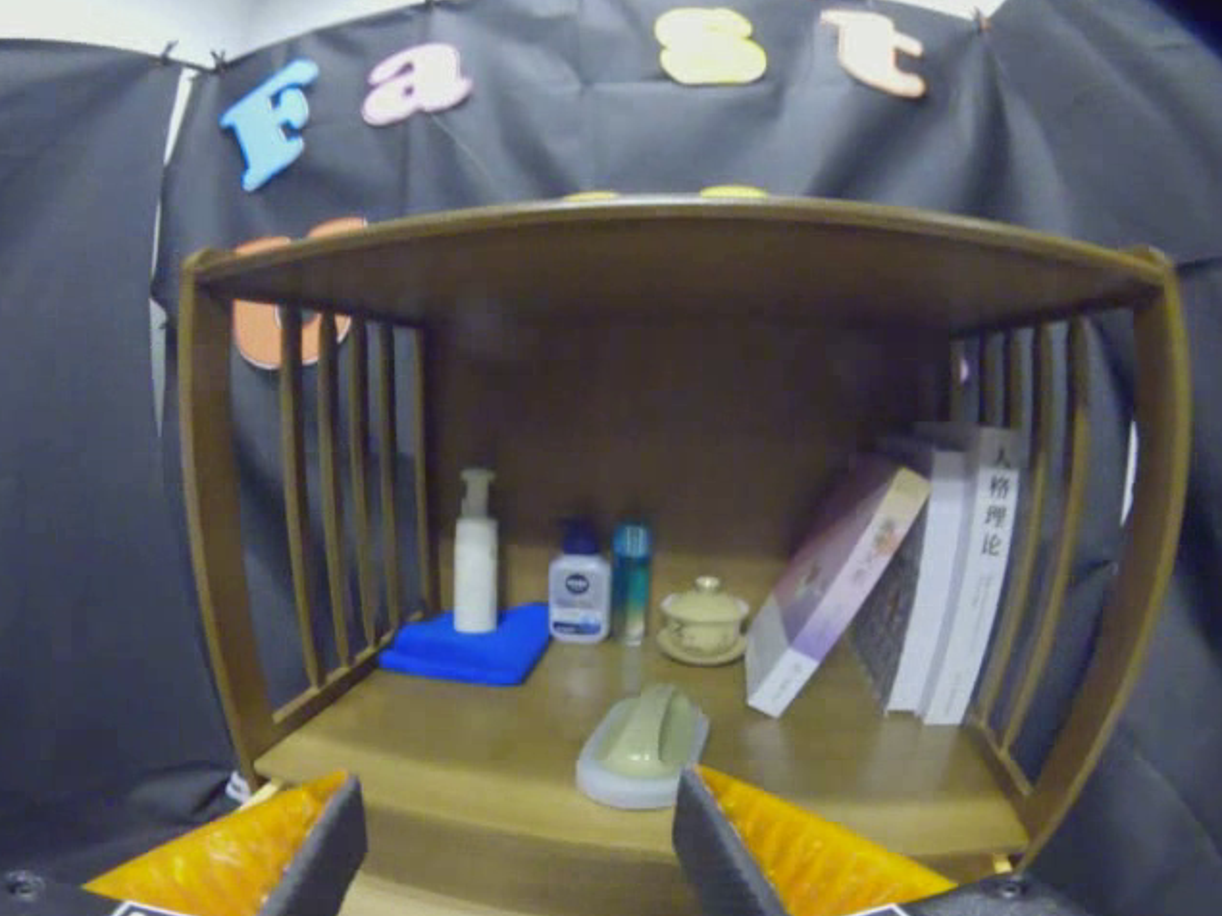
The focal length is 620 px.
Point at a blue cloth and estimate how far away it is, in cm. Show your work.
Pixel: (453, 657)
Edge pixels: (379, 661), (547, 641)
Size in the image = sqrt((547 - 379)**2 + (661 - 641)**2) = 169 px
Actual size ~ 16.0 cm
Distance from the camera = focal length * actual size / size in the image = 620 * 16.0 / 169 = 58.7 cm
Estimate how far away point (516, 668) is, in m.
0.535
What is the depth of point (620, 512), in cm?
61.5
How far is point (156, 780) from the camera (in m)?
1.052
